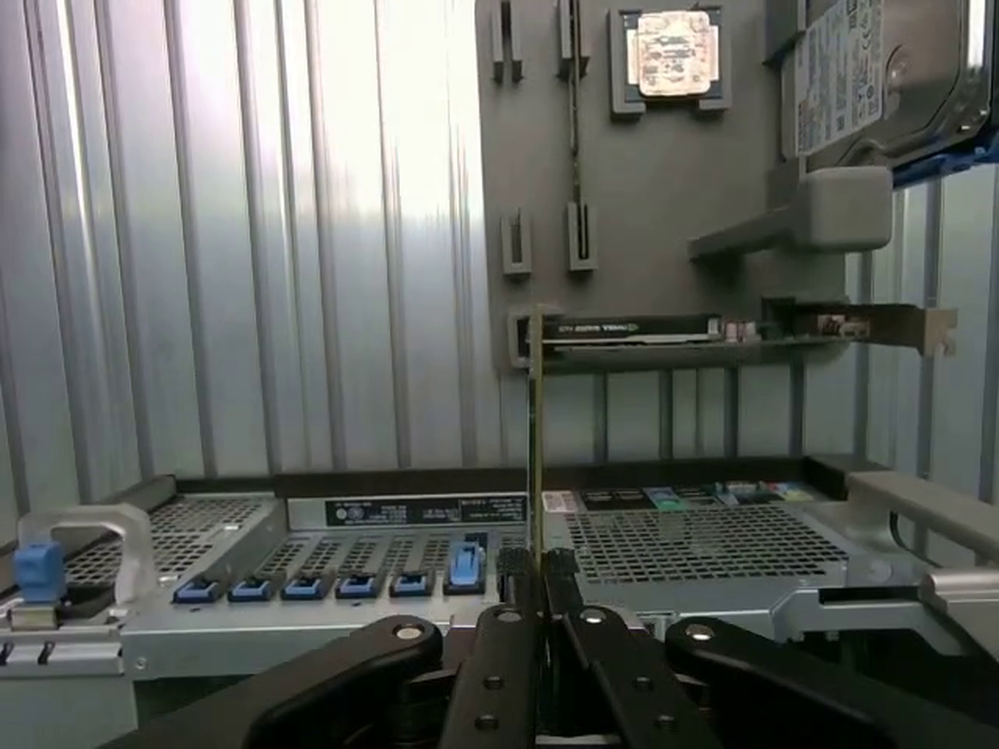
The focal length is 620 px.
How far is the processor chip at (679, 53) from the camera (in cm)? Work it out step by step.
True size ~ 4.3 cm
Endpoints: (637, 53), (717, 53)
Apparent size = 717 - 637 = 80 px
Distance from the camera = focal length * true size / apparent size = 620 * 4.3 / 80 = 33.3 cm
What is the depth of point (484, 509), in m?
0.357
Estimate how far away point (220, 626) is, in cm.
20.9
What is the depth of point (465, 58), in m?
0.349
